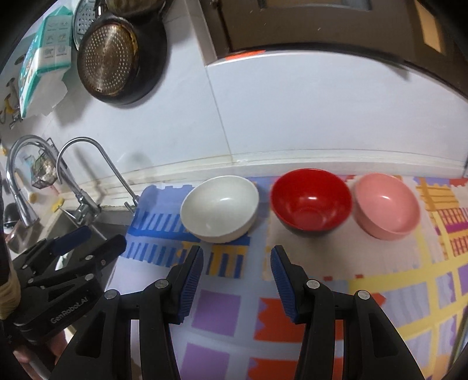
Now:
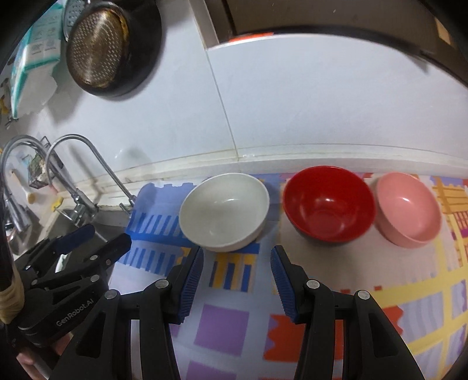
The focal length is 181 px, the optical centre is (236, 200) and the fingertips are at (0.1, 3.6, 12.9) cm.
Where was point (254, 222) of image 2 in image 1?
[245, 217]
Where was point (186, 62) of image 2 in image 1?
[188, 76]
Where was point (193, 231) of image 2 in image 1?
[192, 225]
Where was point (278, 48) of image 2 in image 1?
[269, 65]
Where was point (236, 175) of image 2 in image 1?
[231, 178]
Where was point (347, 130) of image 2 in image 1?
[331, 137]
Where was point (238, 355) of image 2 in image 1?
[231, 335]
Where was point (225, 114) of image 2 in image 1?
[222, 123]
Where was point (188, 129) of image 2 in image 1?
[188, 136]
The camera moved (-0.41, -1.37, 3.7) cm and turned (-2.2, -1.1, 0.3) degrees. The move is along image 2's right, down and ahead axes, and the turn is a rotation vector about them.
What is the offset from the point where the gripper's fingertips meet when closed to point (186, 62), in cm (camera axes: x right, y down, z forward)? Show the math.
Match in image 1: (188, 76)
Lens distortion: too large to triangulate
Depth ≈ 19.8 cm
Right of the camera ≈ -7.4 cm
Down from the camera ≈ -20.2 cm
From the fingertips = (right, down, depth) - fingertips = (-7.4, -20.2, 19.8) - (0.1, 3.6, 12.9) = (-7.5, -23.8, 6.9) cm
Between the fingers? no
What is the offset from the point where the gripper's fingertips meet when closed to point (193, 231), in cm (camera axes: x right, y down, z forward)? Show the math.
Match in image 1: (192, 225)
Lens distortion: small
Without the rotation = (192, 225) rotated by (2.2, 1.1, -0.3) degrees = (196, 218)
Disparity in y = 218 - 231 = -13 px
Pixels from centre = 218 - 200 = 18 px
Depth = (focal length · move down - pixels from centre · move ahead) / disparity = (181 · (-1.37) - 18 · 3.7) / (-13) = (-247.97 - 66.6) / (-13) = -314.57 / (-13) = 24.2 cm
Right of the camera ≈ -6.0 cm
Down from the camera ≈ 4.3 cm
From the fingertips = (right, down, depth) - fingertips = (-6.0, 4.3, 24.2) - (0.1, 3.6, 12.9) = (-6.1, 0.7, 11.3) cm
Between the fingers? no
